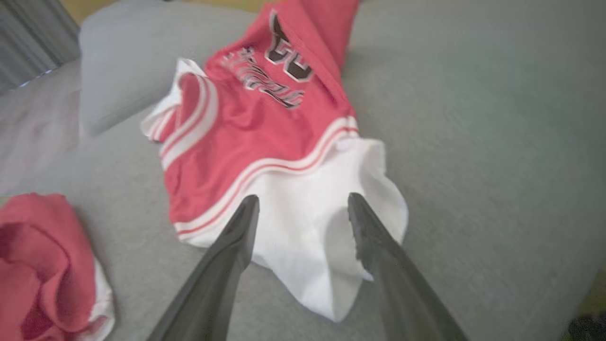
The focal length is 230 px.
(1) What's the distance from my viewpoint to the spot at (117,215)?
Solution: 0.195 m
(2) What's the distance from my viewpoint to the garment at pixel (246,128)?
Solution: 0.212 m
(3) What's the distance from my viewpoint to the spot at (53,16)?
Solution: 2.227 m
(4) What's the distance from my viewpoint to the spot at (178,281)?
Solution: 0.151 m
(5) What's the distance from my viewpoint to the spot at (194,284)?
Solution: 0.063 m
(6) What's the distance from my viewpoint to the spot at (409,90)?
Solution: 0.224 m
